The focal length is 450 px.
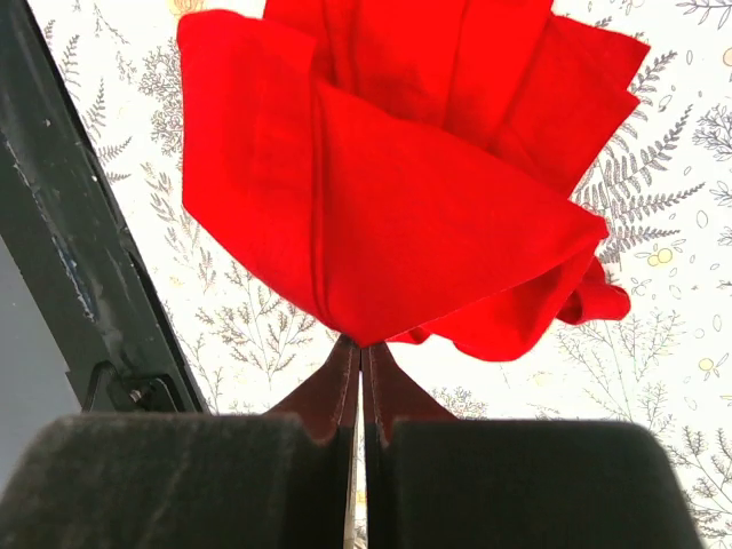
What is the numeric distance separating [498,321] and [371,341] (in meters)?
0.135

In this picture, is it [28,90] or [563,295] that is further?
[28,90]

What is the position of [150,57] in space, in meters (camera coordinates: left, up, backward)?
(0.144, 0.148, -0.296)

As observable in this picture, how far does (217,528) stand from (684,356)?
329mm

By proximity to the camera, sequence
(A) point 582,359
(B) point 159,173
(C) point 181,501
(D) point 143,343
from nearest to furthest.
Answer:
(C) point 181,501, (A) point 582,359, (B) point 159,173, (D) point 143,343

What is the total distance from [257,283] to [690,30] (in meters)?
0.298

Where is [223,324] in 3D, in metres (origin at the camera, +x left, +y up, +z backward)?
(0.114, -0.036, -0.357)

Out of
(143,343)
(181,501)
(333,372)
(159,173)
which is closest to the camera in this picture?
(181,501)

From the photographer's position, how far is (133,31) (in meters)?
0.293

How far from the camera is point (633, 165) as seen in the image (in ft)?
0.823

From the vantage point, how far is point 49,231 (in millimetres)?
366

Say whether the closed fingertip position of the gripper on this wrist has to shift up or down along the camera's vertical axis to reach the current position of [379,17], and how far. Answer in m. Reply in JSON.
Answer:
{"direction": "up", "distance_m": 0.151}

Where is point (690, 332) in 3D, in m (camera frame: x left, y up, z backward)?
(-0.200, -0.033, -0.275)

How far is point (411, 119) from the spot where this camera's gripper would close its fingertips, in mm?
139

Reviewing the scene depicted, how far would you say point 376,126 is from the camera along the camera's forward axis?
18.5 centimetres

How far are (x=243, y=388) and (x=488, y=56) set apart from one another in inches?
11.91

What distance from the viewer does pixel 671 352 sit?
0.282 meters

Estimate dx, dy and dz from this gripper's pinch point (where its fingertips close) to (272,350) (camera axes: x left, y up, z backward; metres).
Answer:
(0.073, -0.037, -0.206)

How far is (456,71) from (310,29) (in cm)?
8.7

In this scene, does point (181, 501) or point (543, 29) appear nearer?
point (181, 501)

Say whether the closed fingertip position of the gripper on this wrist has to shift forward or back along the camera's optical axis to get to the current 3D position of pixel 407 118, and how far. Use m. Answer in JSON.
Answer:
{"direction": "forward", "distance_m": 0.089}

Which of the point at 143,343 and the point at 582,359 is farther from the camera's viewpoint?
the point at 143,343

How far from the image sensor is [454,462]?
3.2cm

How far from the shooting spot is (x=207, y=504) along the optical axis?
1.20 inches

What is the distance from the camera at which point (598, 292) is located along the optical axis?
0.245m

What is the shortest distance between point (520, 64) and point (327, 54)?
10.4 centimetres

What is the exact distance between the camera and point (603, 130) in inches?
9.55
